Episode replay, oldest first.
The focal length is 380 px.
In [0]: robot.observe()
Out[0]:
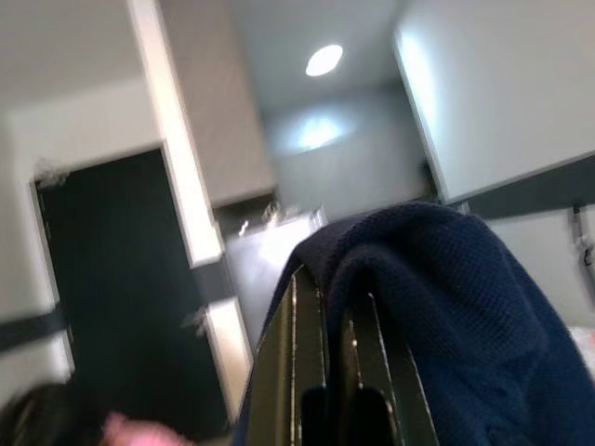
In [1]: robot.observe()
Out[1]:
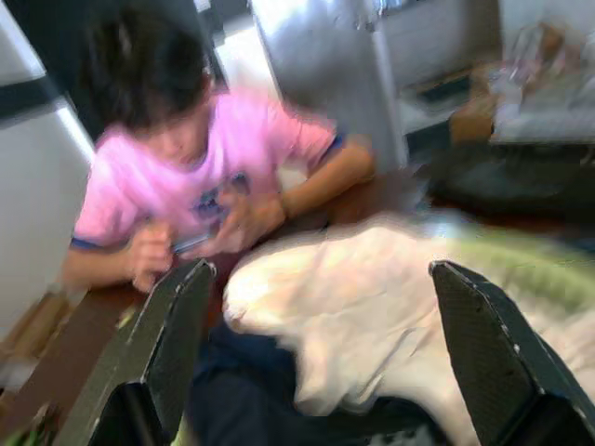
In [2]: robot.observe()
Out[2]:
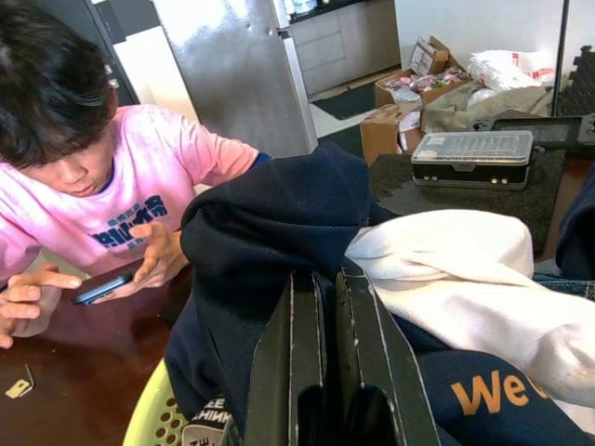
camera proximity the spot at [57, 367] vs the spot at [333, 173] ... spot at [333, 173]
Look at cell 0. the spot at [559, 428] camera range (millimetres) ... 90
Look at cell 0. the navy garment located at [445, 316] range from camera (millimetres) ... 80
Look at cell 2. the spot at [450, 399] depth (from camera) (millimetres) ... 88
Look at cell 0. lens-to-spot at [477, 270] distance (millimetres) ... 79
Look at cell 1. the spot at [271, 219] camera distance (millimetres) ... 628
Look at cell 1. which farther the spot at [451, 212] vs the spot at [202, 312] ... spot at [451, 212]
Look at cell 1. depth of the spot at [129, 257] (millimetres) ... 622
